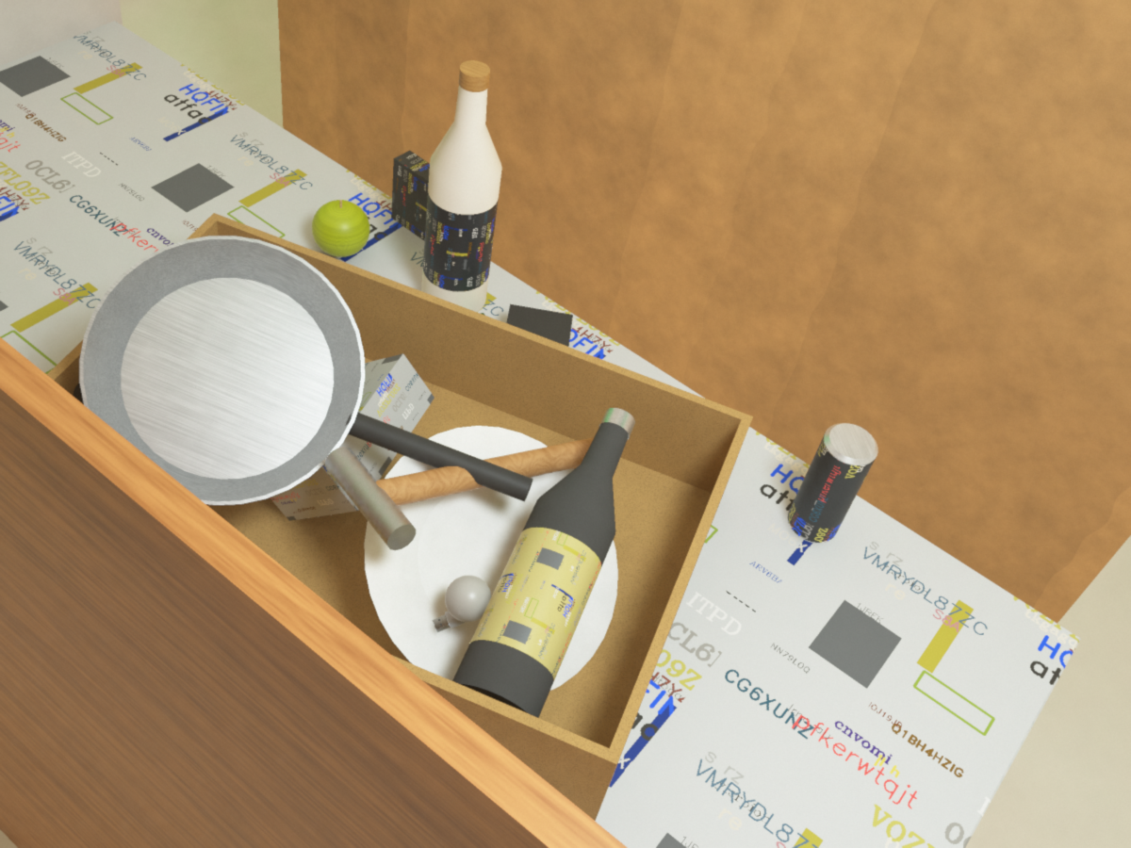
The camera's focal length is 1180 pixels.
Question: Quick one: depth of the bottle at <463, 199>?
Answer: 123.6 cm

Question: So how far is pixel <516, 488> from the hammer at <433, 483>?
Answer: 7.4 cm

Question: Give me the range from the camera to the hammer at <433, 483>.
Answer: 101.6 cm

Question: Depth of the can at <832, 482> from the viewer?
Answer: 114.1 cm

